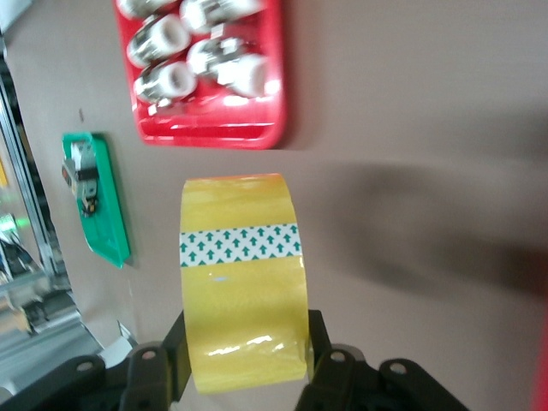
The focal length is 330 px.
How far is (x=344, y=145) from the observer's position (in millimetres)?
317

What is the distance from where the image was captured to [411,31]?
0.250m

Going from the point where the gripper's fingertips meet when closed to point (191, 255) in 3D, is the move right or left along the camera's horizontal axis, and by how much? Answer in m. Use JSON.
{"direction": "left", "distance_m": 0.021}

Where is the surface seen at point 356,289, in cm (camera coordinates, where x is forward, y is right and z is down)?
(35.2, 8.6, 8.8)

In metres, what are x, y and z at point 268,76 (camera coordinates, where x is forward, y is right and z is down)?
(0.324, -0.008, -0.127)

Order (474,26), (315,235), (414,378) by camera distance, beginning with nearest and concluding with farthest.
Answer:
(414,378)
(474,26)
(315,235)

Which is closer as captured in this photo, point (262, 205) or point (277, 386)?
point (262, 205)

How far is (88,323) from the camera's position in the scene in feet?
4.706

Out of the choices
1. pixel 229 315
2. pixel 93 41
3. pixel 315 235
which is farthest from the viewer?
pixel 93 41

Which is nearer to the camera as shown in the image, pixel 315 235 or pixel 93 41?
pixel 315 235

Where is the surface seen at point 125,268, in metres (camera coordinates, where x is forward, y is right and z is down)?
(0.878, -0.401, 0.164)

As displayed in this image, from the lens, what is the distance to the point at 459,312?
0.920 feet

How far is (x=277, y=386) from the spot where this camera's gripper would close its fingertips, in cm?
40.3

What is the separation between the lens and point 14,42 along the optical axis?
108.8 centimetres

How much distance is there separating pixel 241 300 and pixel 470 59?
0.228m

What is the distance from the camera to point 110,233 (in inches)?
34.41

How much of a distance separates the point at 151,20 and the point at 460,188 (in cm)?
40.1

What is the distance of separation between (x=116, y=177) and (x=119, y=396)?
28.90 inches

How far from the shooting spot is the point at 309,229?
0.377 meters

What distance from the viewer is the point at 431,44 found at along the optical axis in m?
0.243

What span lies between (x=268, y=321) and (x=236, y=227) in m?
0.038

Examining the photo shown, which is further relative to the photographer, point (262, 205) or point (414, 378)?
point (262, 205)

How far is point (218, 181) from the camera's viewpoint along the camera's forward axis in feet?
0.508

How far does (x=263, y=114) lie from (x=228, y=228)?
267 millimetres

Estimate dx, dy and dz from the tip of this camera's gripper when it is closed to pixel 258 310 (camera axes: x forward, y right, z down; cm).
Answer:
(-4.0, 0.4, -2.1)

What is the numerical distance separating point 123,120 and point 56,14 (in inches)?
14.16

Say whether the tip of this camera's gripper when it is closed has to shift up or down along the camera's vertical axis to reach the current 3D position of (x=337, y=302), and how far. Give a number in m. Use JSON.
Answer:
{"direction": "down", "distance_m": 0.049}
